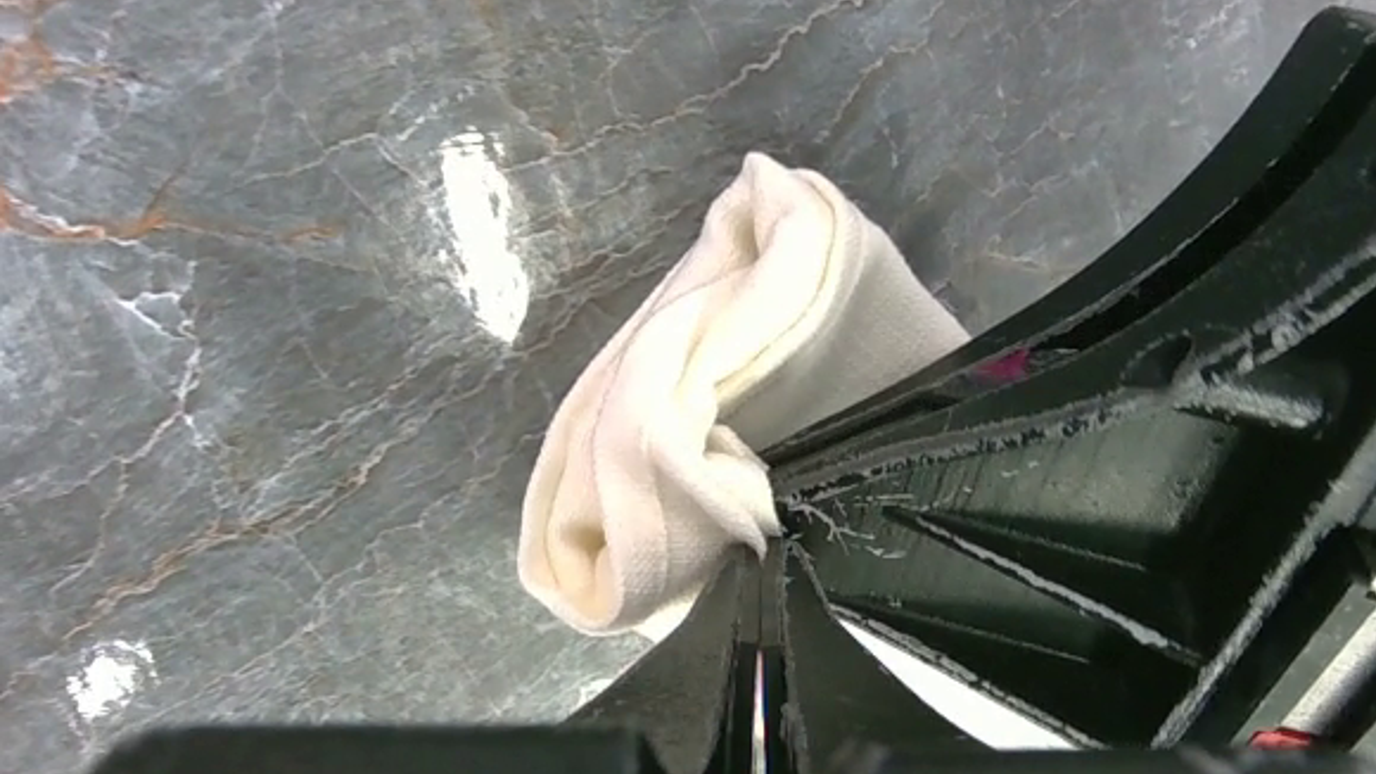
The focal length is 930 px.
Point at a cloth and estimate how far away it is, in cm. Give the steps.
Location: (793, 309)
Endpoints: (529, 591), (876, 227)
Size in pixels = √((876 − 529)² + (591 − 227)²) = 503 px
Physical size ≈ 8.0 cm
Depth = focal length × physical size / size in pixels = 930 × 8.0 / 503 = 14.8 cm
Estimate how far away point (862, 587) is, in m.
0.143
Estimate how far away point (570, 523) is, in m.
0.147
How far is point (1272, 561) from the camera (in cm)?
11.5
